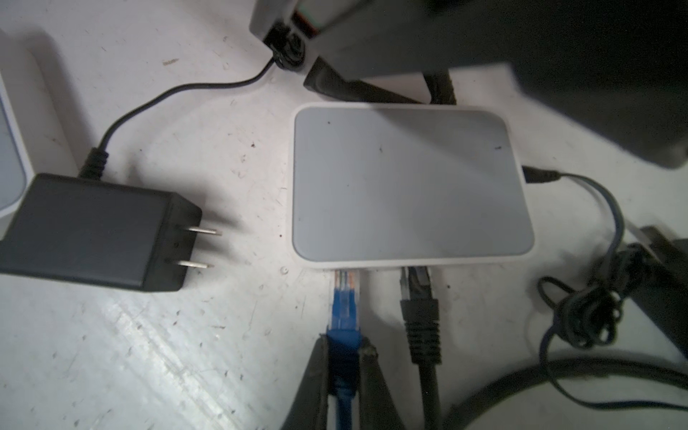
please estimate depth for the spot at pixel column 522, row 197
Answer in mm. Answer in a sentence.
The range from the camera to the spot at pixel column 522, row 197 is 103 mm.
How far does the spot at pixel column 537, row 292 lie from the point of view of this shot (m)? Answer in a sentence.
From the viewpoint of this photo, the spot at pixel column 537, row 292 is 0.118 m away.
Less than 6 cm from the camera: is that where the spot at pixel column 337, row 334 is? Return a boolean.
False
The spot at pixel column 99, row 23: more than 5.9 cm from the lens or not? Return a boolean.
True
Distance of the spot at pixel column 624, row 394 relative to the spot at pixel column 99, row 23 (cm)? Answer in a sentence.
The straight-line distance between the spot at pixel column 99, row 23 and the spot at pixel column 624, row 394 is 32.0 cm.
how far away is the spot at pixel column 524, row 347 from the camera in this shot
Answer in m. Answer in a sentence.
The z-distance from the camera to the spot at pixel column 524, row 347 is 0.111 m.
